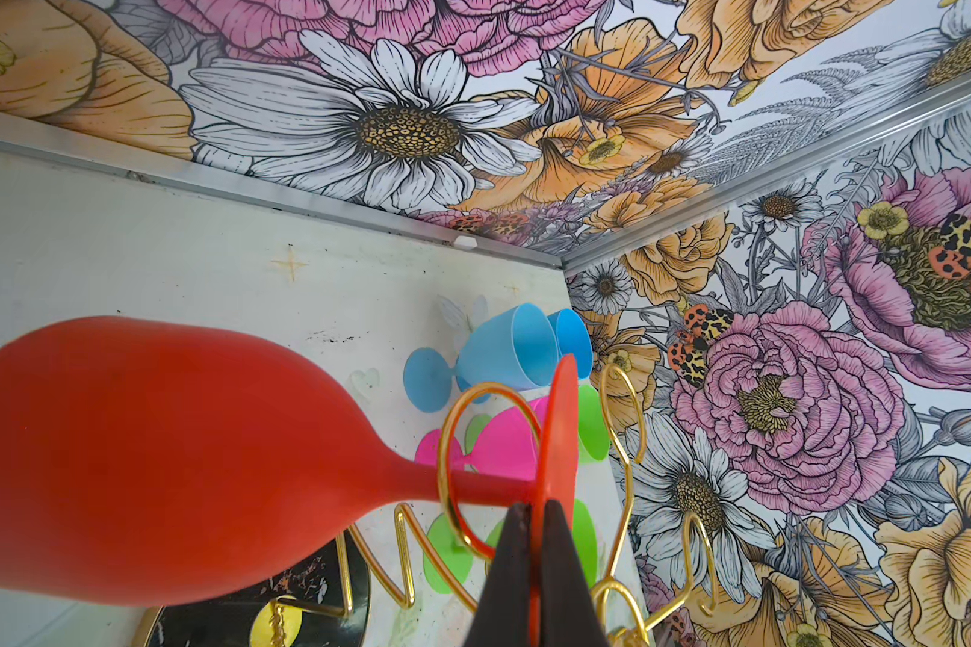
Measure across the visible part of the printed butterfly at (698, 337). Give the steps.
True span ≈ 14.1 cm
Edge pixels: (680, 376), (712, 309)
Apparent span = √((712 - 680)² + (376 - 309)²) = 74 px
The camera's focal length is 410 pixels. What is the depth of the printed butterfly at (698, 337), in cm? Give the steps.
Depth = focal length × true span / apparent span = 410 × 14.1 / 74 = 78.1 cm
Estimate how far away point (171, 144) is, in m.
0.35
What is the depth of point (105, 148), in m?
0.32
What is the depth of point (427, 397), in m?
0.49
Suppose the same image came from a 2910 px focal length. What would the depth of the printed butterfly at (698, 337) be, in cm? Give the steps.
Depth = focal length × true span / apparent span = 2910 × 14.1 / 74 = 554.5 cm
